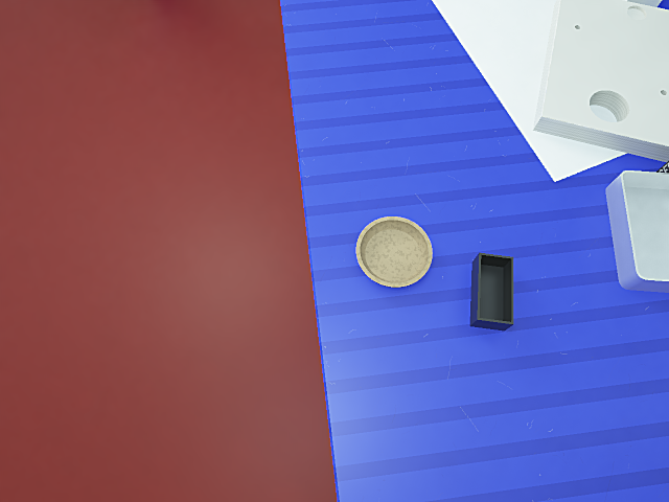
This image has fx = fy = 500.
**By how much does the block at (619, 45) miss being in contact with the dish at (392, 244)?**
about 190 millimeters

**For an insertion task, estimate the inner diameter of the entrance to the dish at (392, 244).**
about 69 millimeters

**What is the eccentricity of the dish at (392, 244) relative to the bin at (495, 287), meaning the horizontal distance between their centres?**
about 103 millimeters

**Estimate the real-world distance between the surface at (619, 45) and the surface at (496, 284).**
about 340 millimeters

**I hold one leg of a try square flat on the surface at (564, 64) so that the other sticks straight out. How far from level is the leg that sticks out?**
about 90°

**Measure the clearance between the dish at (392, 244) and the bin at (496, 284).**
about 43 millimeters

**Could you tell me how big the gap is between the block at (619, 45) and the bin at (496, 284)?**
about 176 millimeters

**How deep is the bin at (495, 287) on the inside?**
about 25 millimeters

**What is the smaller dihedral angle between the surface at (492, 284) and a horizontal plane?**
about 0°

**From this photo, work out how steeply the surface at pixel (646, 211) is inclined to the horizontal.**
about 0°

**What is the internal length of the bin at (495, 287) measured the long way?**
about 64 millimeters

